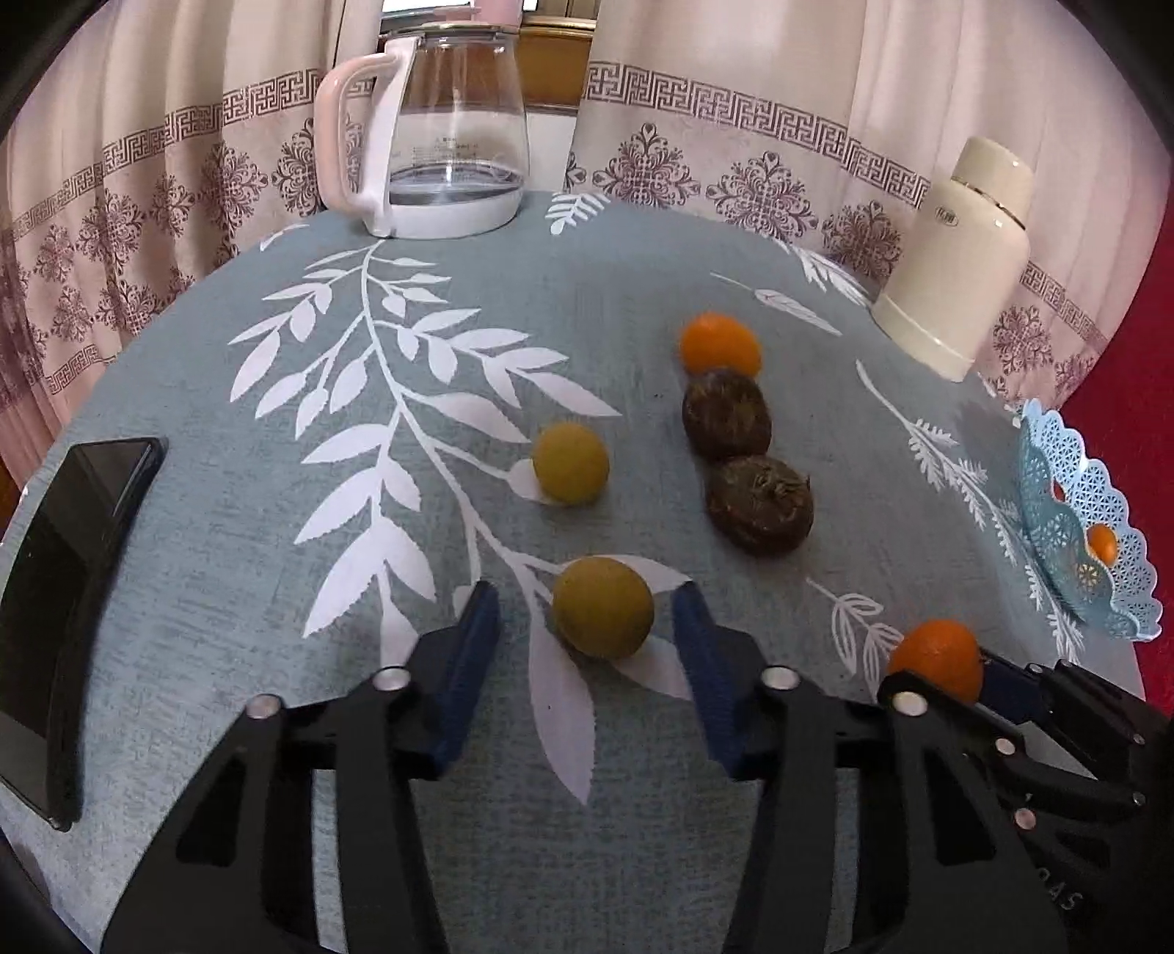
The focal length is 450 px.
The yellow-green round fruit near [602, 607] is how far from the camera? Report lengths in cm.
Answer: 11.1 cm.
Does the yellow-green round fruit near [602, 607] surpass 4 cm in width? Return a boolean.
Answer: False
